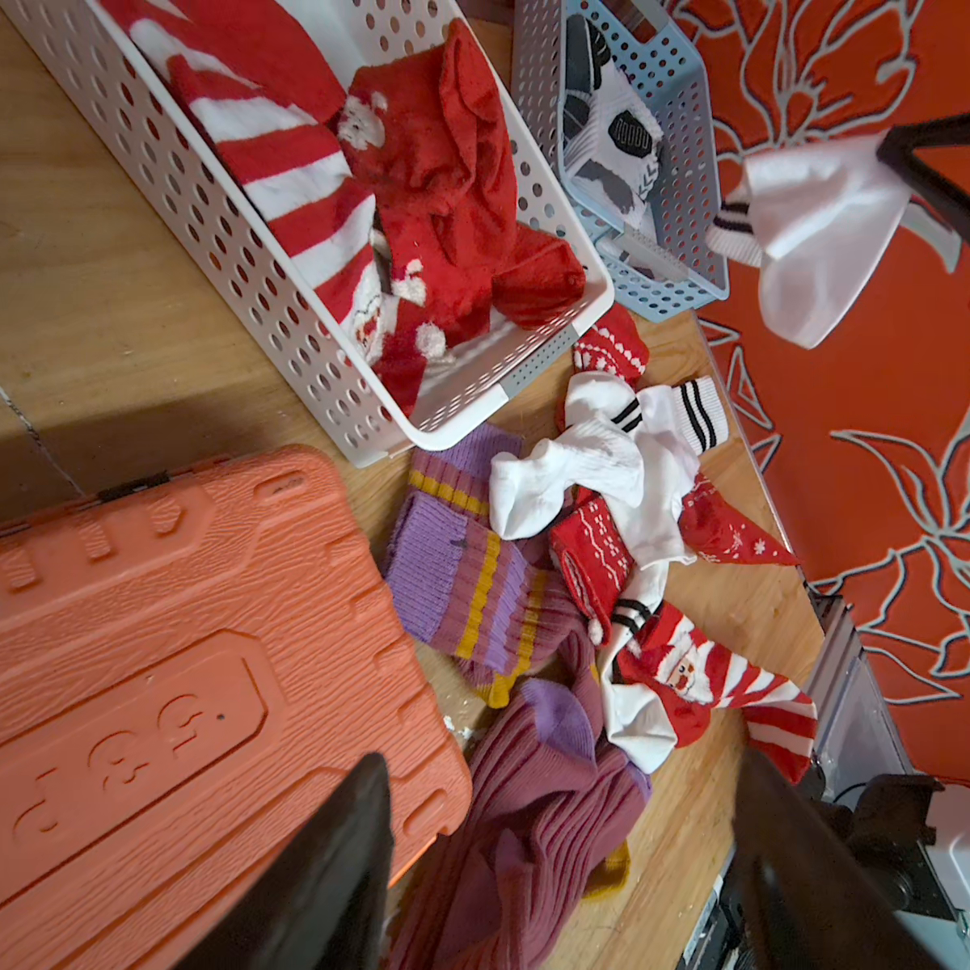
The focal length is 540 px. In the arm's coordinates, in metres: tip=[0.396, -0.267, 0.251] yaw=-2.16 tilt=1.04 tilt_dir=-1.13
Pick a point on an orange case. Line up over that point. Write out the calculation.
Orange case: pixel (74, 705)
Where the gripper would land: (276, 730)
Offset right in the image: about -0.064 m
Offset up in the image: about 0.009 m
Image right, in the arm's axes = (cos(yaw), sin(yaw)) = (cos(-2.16), sin(-2.16)) = (-0.556, -0.831)
Image up, in the arm's axes = (-sin(yaw), cos(yaw)) = (0.831, -0.556)
Move = offset right * image right + offset up * image up = -0.064 * (-0.556, -0.831) + 0.009 * (0.831, -0.556) = (0.043, 0.048) m
Target = tip + move = (0.396, -0.267) + (0.043, 0.048) = (0.439, -0.219) m
Length of the move = sqrt(0.043^2 + 0.048^2) = 0.064 m
Already lined up (within 0.02 m)? 0.064 >= 0.02, so no
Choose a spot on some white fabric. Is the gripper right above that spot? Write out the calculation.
White fabric: pixel (828, 200)
Where the gripper would land: (276, 730)
Offset right in the image: about 0.172 m
Offset up in the image: about 0.229 m
Image right, in the arm's axes = (cos(yaw), sin(yaw)) = (cos(-2.16), sin(-2.16)) = (-0.556, -0.831)
Image up, in the arm's axes = (-sin(yaw), cos(yaw)) = (0.831, -0.556)
Move = offset right * image right + offset up * image up = 0.172 * (-0.556, -0.831) + 0.229 * (0.831, -0.556) = (0.095, -0.270) m
Target = tip + move = (0.396, -0.267) + (0.095, -0.270) = (0.491, -0.537) m
Length of the move = sqrt(0.095^2 + (-0.270)^2) = 0.286 m
Lined up (within 0.02 m)? 0.286 >= 0.02, so no
